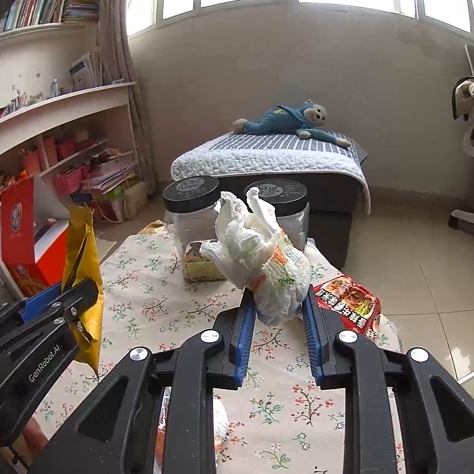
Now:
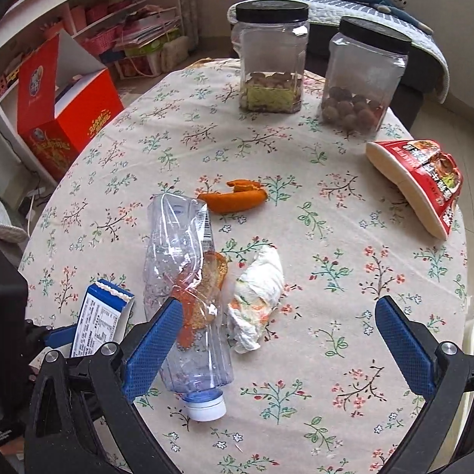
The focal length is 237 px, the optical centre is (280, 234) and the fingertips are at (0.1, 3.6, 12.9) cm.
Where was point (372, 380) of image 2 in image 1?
out of view
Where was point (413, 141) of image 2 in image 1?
[327, 283]
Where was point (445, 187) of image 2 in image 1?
[358, 316]
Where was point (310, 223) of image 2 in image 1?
[245, 376]
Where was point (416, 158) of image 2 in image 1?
[326, 301]
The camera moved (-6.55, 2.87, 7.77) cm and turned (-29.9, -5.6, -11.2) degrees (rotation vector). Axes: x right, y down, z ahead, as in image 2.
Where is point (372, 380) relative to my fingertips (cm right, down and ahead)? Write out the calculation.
Match in image 1: out of view, so can't triangulate
Depth: about 17.3 cm
Right of the camera: about 8.3 cm
Down from the camera: about 13.2 cm
Offset = (right, down, depth) - fingertips = (8.3, 13.2, 17.3) - (0.1, 3.6, 12.9) = (8.2, 9.6, 4.4) cm
Between the fingers? no
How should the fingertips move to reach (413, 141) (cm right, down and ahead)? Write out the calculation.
Match in image 1: (327, 283)
Lens distortion: too large to triangulate
Depth: about 25.0 cm
Right of the camera: about 16.9 cm
Down from the camera: about -11.8 cm
Offset = (right, down, depth) - fingertips = (16.9, -11.8, 25.0) - (0.1, 3.6, 12.9) = (16.8, -15.4, 12.1) cm
Between the fingers? no
